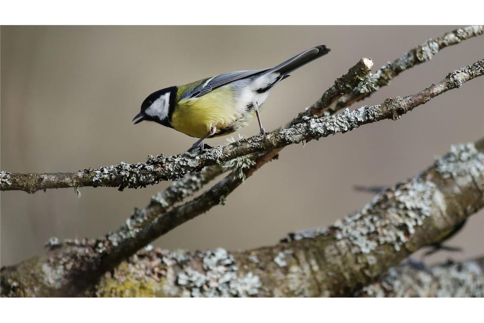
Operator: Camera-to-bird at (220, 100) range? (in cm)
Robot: 38.6 cm.
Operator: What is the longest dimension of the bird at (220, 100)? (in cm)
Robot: 13.6 cm.
